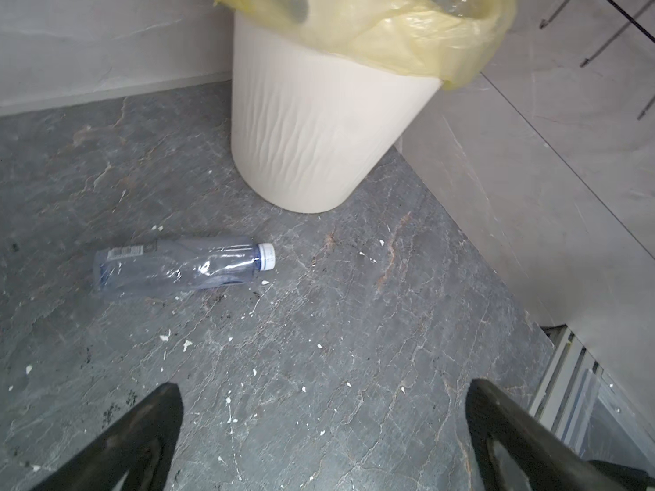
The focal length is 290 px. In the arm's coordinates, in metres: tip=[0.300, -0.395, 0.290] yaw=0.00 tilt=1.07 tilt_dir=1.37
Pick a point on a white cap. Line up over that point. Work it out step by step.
White cap: at (266, 248)
Going straight down, the gripper lands at: (235, 427)
Gap right in the picture ≈ 0.005 m
Gap up in the picture ≈ 0.176 m
Picture right, in the arm's axes = (cos(yaw), sin(yaw)) = (cos(0.00), sin(0.00)) = (1.000, 0.000)
Picture up, in the arm's axes = (-sin(yaw), cos(yaw)) = (0.000, 1.000)
Move = gap right · picture right + gap up · picture up = 0.005 · (1.000, 0.000) + 0.176 · (0.000, 1.000) = (0.005, 0.176) m
New position = tip + move = (0.300, -0.395) + (0.005, 0.176) = (0.305, -0.219) m
Length of the move = √(0.005² + 0.176²) = 0.176 m
Already lined up (within 0.02 m)? 0.176 ≥ 0.02, so no
